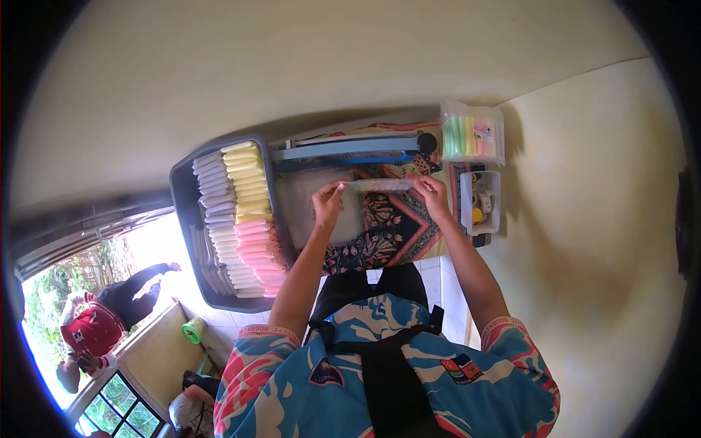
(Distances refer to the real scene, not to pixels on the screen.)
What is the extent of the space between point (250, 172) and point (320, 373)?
0.494 metres

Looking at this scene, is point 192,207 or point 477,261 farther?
point 192,207

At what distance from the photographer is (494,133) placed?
498mm

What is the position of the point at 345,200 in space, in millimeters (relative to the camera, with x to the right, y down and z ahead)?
(-18, -64, 684)

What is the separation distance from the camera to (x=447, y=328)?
1.472 metres

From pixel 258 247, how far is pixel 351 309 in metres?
0.280

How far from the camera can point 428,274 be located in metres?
1.487

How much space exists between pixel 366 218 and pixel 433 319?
36.3 cm

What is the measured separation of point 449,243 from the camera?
0.491 metres

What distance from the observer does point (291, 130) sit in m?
0.624

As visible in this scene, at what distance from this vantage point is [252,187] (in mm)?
547

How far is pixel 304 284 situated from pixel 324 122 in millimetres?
462

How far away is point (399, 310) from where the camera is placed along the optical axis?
1.607 ft

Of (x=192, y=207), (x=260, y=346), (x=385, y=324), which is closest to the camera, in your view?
(x=260, y=346)

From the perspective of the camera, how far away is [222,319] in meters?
1.585

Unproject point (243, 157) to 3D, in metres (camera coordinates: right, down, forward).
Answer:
(-0.281, -0.165, 0.520)

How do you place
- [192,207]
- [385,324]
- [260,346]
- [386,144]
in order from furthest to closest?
1. [192,207]
2. [386,144]
3. [385,324]
4. [260,346]

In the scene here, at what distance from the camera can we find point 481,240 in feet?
2.356

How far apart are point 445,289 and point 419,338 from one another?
133.4cm

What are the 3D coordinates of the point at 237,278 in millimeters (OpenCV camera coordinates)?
(-359, 180, 626)

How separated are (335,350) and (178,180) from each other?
0.640 meters

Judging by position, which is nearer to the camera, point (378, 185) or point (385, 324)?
point (385, 324)

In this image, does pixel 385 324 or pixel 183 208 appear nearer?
pixel 385 324
